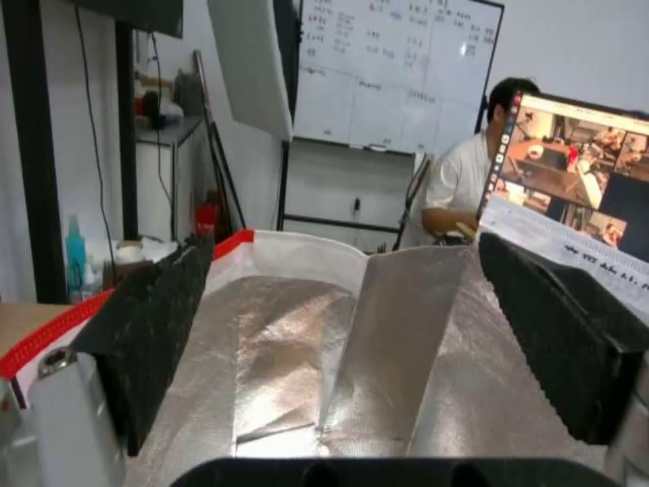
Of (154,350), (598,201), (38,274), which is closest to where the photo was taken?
(154,350)

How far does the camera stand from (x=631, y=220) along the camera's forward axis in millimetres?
977

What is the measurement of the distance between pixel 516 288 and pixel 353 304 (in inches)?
7.59

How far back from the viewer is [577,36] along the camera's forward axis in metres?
2.963

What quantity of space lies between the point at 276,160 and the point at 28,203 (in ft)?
7.570

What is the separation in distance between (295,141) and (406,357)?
2602 millimetres

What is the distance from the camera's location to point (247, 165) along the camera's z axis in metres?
2.915

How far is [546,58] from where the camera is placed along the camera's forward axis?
9.812 feet

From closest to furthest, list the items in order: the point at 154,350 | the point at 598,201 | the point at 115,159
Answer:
the point at 154,350 → the point at 598,201 → the point at 115,159

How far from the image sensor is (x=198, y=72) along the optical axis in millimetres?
2577

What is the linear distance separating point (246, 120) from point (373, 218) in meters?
1.732

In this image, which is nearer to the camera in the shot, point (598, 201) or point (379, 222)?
point (598, 201)

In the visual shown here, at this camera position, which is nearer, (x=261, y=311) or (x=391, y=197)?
(x=261, y=311)

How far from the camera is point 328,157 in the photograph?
3002mm

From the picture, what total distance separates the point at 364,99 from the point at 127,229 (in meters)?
2.030

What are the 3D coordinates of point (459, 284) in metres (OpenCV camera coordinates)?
(0.106, 0.026, 0.257)

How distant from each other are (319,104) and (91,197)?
189.3cm

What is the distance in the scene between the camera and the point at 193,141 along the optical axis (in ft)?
7.187

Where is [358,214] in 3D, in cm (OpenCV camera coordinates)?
(33.8, -19.6, 323.6)

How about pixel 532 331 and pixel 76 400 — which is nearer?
pixel 76 400

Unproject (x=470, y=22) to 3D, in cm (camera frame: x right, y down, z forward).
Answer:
(126.3, -141.1, 280.6)

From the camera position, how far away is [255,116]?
1759 millimetres

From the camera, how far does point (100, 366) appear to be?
0.234 feet
